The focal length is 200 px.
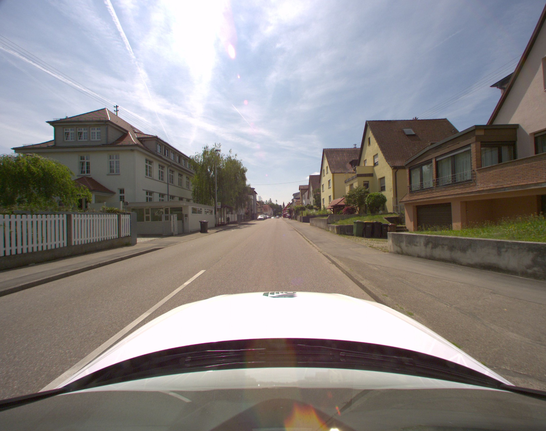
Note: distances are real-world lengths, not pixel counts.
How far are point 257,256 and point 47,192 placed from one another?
9.40 meters

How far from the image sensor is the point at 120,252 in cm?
868

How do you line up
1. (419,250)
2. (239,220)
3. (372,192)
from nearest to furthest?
(419,250) < (372,192) < (239,220)

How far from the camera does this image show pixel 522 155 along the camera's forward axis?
354 inches

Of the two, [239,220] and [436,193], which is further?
[239,220]

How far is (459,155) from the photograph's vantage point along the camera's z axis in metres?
10.3

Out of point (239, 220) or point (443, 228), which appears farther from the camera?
point (239, 220)

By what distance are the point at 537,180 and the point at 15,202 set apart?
61.1 feet

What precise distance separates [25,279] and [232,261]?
5.00 m

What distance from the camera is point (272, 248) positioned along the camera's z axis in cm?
908

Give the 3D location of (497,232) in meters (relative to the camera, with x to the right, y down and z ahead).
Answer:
(5.28, 0.44, 4.89)

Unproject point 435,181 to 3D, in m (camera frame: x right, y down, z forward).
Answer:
(8.90, -1.82, 11.44)

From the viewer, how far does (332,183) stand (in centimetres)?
3462

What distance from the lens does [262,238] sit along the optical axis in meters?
12.9

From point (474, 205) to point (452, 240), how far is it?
7668mm

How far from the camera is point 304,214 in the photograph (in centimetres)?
3253

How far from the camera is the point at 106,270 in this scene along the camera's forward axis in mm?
6262

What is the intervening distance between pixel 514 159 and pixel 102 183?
94.4 feet

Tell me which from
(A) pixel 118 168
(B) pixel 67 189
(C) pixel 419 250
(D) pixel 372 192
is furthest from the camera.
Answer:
(A) pixel 118 168

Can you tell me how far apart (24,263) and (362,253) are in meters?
10.8

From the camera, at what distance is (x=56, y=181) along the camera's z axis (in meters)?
8.66

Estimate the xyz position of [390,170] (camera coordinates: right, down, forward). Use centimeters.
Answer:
(1067, -404, 1921)

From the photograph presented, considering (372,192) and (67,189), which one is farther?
(372,192)
